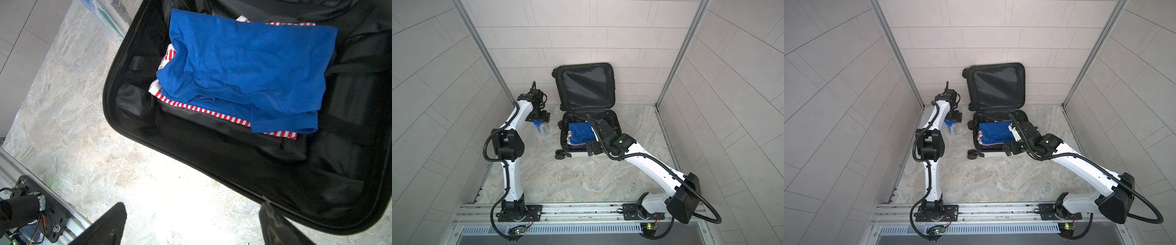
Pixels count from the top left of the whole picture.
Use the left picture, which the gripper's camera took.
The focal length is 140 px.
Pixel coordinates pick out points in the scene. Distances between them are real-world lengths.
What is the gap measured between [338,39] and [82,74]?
587 mm

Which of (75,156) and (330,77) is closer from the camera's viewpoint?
(330,77)

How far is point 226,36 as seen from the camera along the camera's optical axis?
0.245 m

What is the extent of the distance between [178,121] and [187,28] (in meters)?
0.164

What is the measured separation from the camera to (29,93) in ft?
1.473

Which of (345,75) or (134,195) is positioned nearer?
(345,75)

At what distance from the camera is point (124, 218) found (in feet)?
0.290

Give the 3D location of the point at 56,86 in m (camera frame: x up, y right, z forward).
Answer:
(0.131, -0.405, 0.422)

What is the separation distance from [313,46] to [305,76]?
4.6 centimetres

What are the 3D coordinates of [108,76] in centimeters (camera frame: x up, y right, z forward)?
(8.3, -12.9, 21.9)

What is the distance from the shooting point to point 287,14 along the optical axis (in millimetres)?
252

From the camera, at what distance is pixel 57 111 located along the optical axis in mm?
407

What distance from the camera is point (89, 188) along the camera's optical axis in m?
0.345

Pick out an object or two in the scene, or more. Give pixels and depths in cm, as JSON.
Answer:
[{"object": "red-and-white striped garment", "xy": [212, 111], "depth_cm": 24.8}, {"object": "folded blue shirt", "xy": [250, 70], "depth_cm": 23.1}]

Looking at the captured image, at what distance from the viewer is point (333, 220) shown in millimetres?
152

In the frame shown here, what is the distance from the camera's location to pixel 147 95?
10.32 inches

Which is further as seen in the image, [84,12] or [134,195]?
[84,12]

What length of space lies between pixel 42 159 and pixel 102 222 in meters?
0.499
